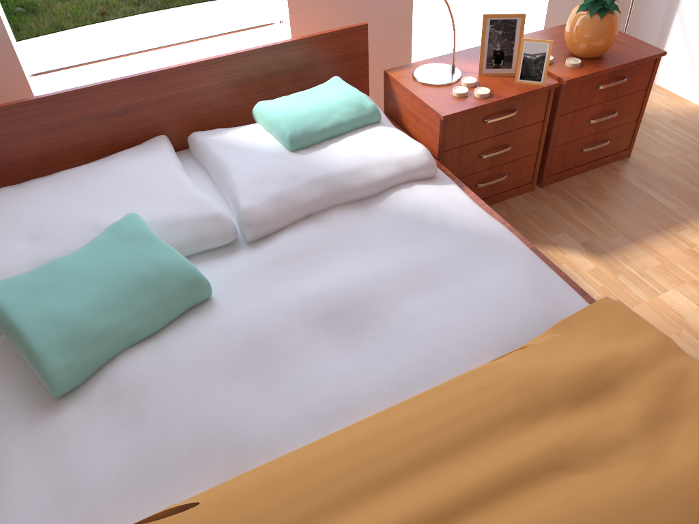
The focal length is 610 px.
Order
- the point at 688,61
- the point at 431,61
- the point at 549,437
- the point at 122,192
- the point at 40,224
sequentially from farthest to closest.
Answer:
the point at 688,61 → the point at 431,61 → the point at 122,192 → the point at 40,224 → the point at 549,437

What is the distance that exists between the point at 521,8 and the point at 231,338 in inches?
88.6

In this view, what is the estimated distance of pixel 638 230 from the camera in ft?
6.70

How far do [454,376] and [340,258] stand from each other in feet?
1.53

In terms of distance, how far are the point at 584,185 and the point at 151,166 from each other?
153cm

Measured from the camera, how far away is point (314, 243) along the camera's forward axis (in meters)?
1.58

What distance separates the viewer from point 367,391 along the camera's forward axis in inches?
48.4

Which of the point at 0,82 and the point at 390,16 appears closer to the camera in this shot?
the point at 0,82

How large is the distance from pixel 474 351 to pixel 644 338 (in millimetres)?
353

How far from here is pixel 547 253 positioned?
198 centimetres

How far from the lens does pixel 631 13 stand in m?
2.63

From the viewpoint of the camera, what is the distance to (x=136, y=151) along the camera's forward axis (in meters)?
1.82

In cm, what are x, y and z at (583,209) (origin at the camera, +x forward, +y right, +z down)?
(214, 83, -19)

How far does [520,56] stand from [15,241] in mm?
1550

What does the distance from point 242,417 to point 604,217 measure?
4.90ft

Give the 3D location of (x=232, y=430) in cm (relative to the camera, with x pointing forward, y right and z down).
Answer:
(117, -23, 33)

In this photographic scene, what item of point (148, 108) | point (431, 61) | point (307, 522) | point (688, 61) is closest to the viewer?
point (307, 522)

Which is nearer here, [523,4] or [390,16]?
[390,16]

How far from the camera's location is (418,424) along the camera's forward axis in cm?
113

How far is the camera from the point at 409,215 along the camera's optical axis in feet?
5.40

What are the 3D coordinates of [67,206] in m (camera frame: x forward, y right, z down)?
(1.62, -0.75, -0.15)

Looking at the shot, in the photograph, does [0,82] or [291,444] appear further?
[0,82]

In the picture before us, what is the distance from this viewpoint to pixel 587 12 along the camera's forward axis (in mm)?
1973
